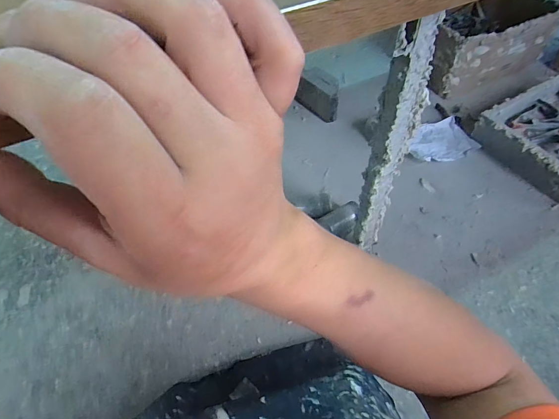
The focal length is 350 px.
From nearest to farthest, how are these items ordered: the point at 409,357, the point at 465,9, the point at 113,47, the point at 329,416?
1. the point at 113,47
2. the point at 409,357
3. the point at 329,416
4. the point at 465,9

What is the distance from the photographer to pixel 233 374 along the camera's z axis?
0.839 meters

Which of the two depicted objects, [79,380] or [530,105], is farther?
[530,105]

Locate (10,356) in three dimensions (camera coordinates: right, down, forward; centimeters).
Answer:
(-71.8, 39.1, 92.6)

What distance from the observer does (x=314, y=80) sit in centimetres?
145.6

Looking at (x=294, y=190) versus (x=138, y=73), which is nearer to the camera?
(x=138, y=73)

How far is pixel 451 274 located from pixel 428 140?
0.595 m

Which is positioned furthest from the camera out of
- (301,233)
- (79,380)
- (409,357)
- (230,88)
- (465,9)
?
(465,9)

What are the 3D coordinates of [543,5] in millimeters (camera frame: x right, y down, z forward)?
(1166, -898, 1555)

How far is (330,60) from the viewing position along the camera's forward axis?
175.0 centimetres

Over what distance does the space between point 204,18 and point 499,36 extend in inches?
68.21

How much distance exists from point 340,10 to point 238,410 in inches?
27.66

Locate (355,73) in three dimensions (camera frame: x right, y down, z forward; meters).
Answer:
(0.362, -0.643, 1.674)

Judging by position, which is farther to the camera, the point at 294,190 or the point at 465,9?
the point at 465,9

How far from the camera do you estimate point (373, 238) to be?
102.3 centimetres

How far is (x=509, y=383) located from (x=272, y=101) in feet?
0.836

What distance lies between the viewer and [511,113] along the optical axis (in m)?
1.365

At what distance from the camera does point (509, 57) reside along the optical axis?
1543 millimetres

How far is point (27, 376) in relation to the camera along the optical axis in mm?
890

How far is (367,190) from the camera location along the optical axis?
85.1 centimetres

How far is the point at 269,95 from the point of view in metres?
0.132

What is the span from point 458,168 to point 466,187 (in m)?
0.101

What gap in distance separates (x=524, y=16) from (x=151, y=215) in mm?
2074
